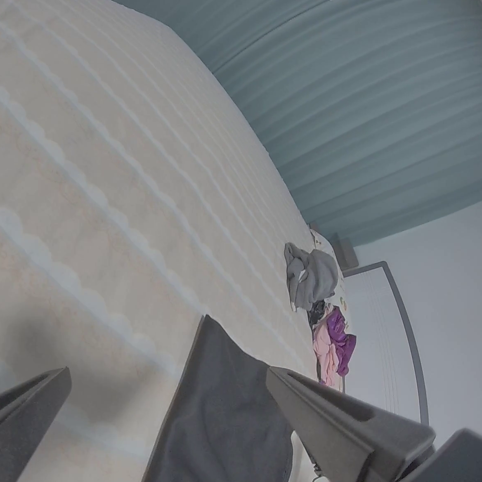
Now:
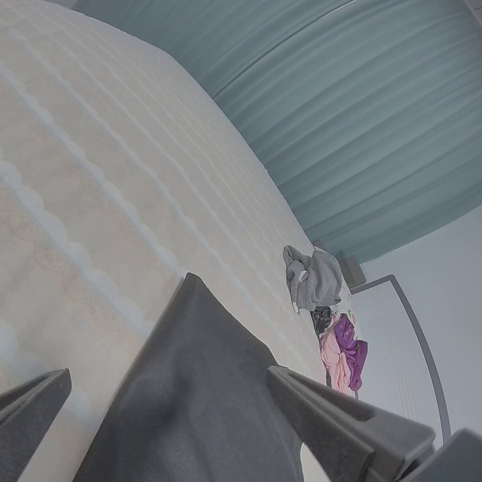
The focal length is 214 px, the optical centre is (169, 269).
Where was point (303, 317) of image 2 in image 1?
[299, 314]
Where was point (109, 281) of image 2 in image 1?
[147, 340]
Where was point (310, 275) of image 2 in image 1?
[309, 276]
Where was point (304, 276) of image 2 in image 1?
[303, 276]
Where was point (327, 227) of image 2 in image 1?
[323, 209]
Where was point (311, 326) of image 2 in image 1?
[307, 321]
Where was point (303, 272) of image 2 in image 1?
[302, 271]
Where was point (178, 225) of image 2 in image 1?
[198, 259]
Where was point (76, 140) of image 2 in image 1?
[95, 181]
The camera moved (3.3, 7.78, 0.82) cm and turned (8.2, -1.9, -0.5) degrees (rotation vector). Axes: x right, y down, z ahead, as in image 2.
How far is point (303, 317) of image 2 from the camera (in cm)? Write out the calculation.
Same point in image 1: (299, 314)
Lens distortion: too large to triangulate
Depth by eye ~ 49.2 cm
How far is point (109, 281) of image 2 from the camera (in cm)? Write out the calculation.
Same point in image 1: (147, 340)
Lens distortion: small
With the camera's turn undone = (147, 340) rotated by (-8.2, 1.9, 0.5) degrees = (152, 375)
Shift in y = 375 - 281 = 94 px
Pixels from centre = 375 - 269 = 106 px
Depth = (focal length * move down - pixels from centre * move ahead) / shift = (214 * 7.78 - 106 * 0.82) / 94 = (1664.92 - 86.92) / 94 = 1578 / 94 = 16.8 cm
